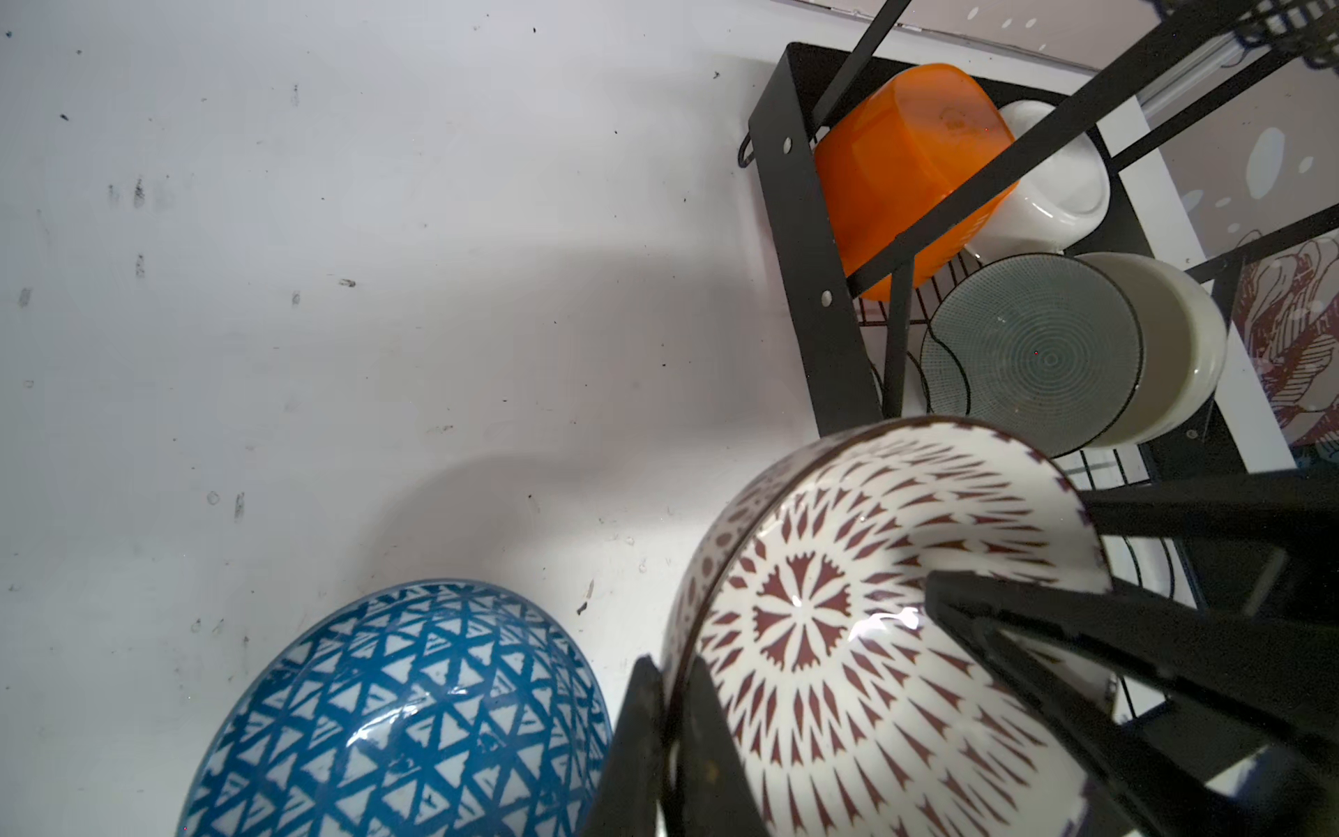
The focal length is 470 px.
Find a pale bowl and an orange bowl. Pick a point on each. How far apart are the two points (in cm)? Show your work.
Pale bowl: pixel (1174, 363), depth ≈ 25.0 cm
Orange bowl: pixel (898, 167), depth ≈ 25.0 cm
Gap across the image ≈ 17.6 cm
Depth gap = 25.0 − 25.0 = 0.0 cm
Total distance = √(gap across the image² + depth gap²) = √(17.6² + 0.0²) = 17.6 cm
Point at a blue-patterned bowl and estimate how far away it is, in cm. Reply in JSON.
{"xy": [406, 718], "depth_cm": 17.9}
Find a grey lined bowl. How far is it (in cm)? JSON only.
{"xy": [1035, 347], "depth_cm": 28.3}
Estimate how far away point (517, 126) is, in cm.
29.7
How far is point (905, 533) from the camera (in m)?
0.134
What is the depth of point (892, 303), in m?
0.223
